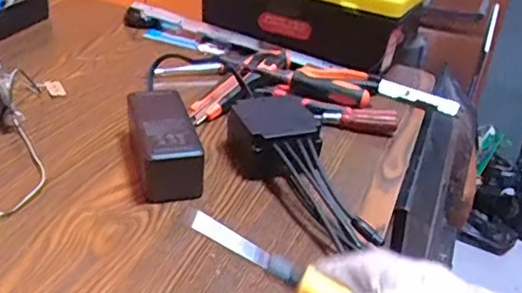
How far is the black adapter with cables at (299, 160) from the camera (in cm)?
53.5
